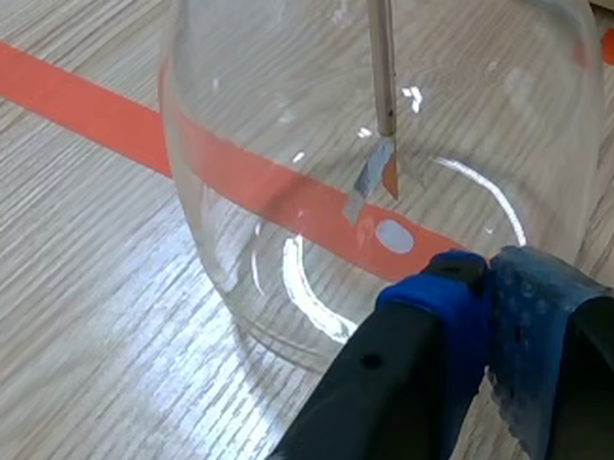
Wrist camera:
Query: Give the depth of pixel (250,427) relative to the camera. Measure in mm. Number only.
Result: 176
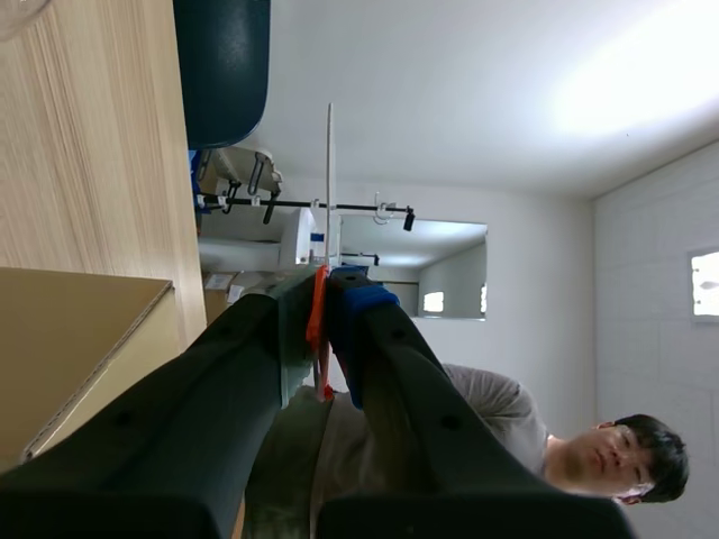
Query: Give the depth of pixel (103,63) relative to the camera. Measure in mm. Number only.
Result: 314
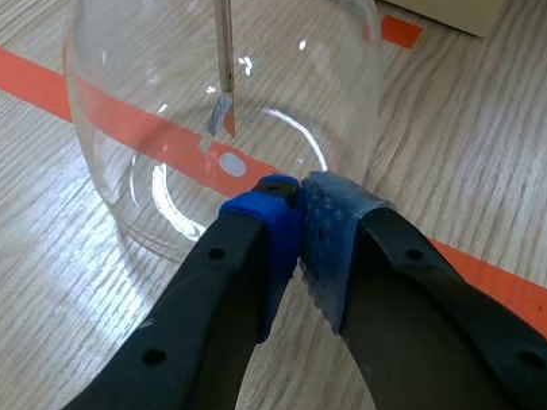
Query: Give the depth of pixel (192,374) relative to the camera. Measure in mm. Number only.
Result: 77
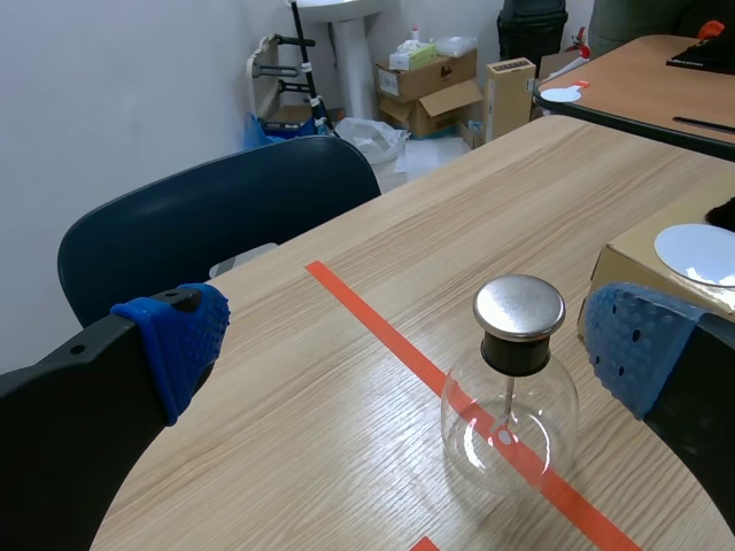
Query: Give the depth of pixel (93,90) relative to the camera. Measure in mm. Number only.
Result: 1022
